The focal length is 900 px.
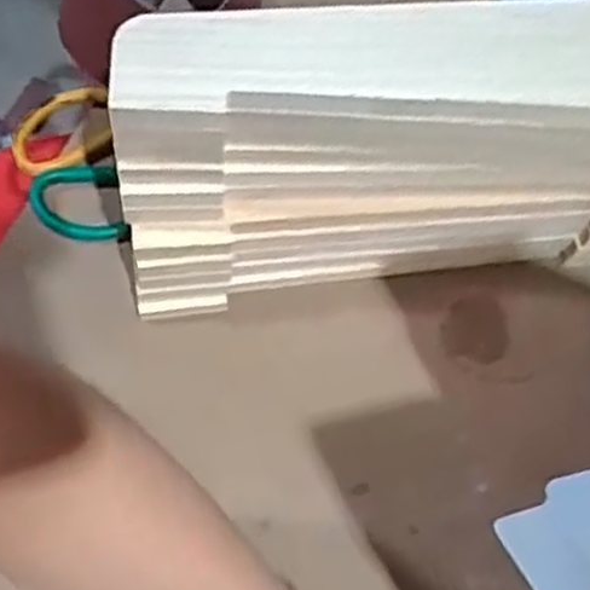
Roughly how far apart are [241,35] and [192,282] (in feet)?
0.511

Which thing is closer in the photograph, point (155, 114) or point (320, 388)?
point (155, 114)

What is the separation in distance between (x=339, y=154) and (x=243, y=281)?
11.2 centimetres

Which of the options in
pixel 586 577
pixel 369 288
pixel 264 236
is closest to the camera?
pixel 586 577

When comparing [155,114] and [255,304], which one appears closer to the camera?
[155,114]

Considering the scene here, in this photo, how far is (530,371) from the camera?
1.822 feet

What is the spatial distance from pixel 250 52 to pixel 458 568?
305 mm

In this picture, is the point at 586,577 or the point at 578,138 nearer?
the point at 586,577

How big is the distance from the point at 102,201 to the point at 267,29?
7.59 inches

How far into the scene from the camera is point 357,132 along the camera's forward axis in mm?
453

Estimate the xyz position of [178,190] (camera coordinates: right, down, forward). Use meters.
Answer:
(-0.061, -0.054, 0.472)

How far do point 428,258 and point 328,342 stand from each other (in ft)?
0.265

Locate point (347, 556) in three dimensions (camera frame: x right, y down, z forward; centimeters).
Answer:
(3.0, 15.1, 51.2)

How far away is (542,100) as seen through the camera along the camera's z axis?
0.440 meters

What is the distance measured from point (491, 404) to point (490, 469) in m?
0.040

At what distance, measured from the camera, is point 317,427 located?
537 mm

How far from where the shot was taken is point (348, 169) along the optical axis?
18.88 inches

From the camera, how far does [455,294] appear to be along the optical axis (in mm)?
570

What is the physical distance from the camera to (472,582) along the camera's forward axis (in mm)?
509

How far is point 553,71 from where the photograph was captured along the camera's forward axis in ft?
1.442

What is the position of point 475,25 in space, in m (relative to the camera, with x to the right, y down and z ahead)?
(0.086, -0.127, 0.441)

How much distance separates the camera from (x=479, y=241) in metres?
0.551

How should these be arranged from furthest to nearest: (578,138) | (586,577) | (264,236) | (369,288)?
(369,288) → (264,236) → (578,138) → (586,577)
